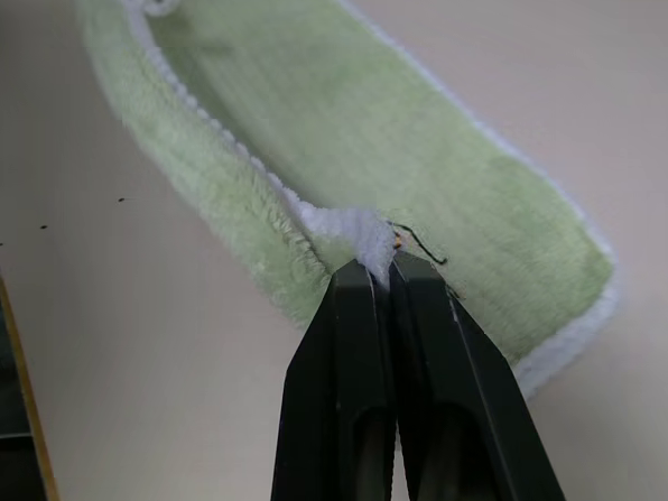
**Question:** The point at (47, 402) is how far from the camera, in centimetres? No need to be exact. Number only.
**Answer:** 17

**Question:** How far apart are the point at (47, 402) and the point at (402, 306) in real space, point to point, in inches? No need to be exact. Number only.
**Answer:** 7

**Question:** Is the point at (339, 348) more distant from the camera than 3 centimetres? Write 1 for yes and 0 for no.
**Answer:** 1

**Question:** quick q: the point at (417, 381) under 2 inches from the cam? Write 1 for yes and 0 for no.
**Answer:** 0

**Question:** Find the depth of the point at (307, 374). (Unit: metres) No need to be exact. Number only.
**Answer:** 0.07

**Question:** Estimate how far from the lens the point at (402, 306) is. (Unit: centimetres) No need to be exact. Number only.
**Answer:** 7

